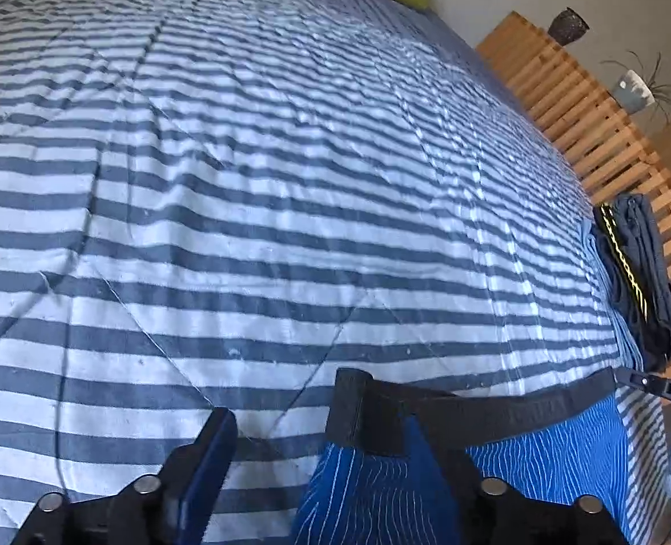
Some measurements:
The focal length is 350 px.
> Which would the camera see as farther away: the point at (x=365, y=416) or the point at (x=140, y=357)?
The point at (x=365, y=416) is further.
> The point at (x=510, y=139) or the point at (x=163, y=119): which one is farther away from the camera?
It would be the point at (x=510, y=139).
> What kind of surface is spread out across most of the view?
It is a wrinkled fabric cover with dark blue-grey and white stripes, like a bedspread.
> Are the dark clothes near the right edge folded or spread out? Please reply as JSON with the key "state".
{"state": "folded"}
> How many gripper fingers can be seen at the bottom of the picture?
Two fingers
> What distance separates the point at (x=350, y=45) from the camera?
I'd estimate 39.2 centimeters.
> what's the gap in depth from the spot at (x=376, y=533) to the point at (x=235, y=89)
Something like 11.1 centimeters.
